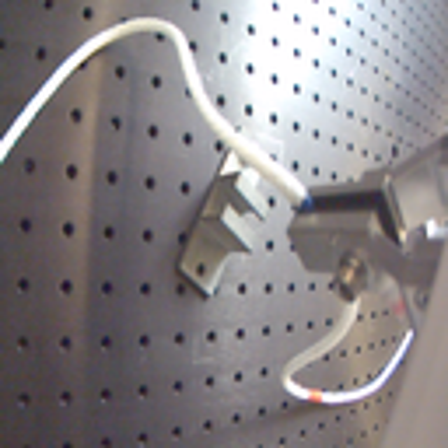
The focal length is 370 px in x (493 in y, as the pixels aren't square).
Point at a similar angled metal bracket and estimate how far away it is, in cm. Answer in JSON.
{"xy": [222, 229], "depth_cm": 23.1}
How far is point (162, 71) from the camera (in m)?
0.227
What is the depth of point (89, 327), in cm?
20.1
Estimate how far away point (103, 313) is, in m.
0.206
